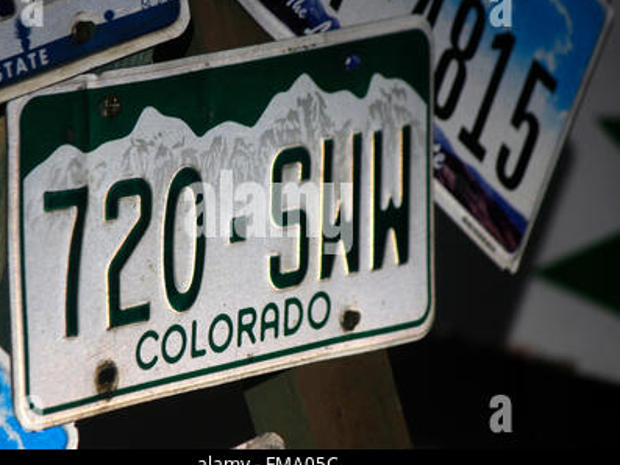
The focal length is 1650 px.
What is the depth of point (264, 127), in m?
0.797
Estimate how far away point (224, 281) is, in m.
0.785
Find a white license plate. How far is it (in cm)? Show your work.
Position in the image: (220, 219)
Endpoints: (14, 315), (430, 119)
Span in the image = √((430 − 14)² + (315 − 119)²) = 460 px
Actual span ≈ 21.8 cm
Distance = focal length × actual span / span in the image = 1650 × 21.8 / 460 = 78.2 cm
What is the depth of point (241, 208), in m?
0.792
